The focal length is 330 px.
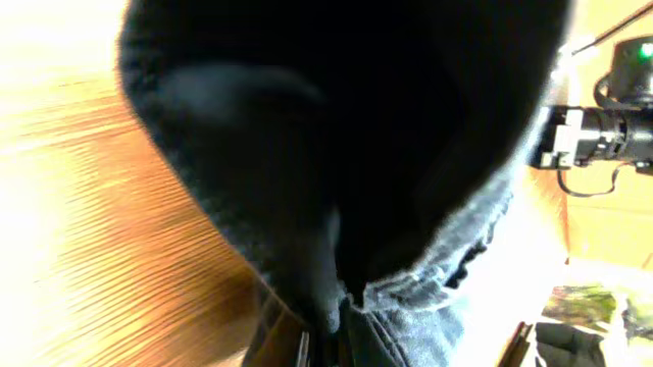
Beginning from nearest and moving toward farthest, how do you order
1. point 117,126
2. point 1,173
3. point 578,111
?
point 1,173 < point 117,126 < point 578,111

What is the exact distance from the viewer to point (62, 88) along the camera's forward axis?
13.8 cm

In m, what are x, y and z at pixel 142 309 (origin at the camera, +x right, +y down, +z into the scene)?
(-0.091, 0.062, 0.161)

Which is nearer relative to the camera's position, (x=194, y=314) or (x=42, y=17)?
(x=42, y=17)

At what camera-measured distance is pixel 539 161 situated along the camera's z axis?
13.87 inches

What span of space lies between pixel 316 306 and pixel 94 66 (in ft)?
0.480

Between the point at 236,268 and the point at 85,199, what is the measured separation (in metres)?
0.085

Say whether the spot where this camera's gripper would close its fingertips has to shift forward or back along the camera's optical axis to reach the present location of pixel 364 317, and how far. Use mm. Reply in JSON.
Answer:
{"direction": "back", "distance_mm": 23}

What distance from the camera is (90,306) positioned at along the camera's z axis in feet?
0.480

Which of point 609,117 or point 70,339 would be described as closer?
point 70,339

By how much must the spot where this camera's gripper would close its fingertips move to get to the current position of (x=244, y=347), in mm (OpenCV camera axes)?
(-50, 66, 105)

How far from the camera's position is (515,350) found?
0.565 metres

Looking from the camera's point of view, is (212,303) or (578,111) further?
(578,111)

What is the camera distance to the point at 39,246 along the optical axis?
0.440ft

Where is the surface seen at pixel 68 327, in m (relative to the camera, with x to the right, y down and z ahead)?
(-0.112, 0.062, 0.141)

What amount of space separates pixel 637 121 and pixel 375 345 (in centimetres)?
42.1

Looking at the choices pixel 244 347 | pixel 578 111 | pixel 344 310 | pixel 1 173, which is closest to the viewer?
pixel 344 310

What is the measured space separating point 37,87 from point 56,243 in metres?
0.064

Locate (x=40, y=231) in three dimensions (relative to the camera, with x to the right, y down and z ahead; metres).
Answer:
(-0.118, 0.020, 0.134)

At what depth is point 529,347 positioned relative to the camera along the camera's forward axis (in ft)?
1.834

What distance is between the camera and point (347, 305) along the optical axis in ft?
0.254

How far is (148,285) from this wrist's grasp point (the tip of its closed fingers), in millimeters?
112

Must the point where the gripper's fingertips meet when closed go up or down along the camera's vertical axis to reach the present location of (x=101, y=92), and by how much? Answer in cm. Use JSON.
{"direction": "up", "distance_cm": 7.5}

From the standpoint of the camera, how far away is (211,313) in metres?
0.185

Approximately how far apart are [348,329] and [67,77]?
15.5cm

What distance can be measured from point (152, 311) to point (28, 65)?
4.73 inches

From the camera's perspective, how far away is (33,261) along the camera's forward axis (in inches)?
5.23
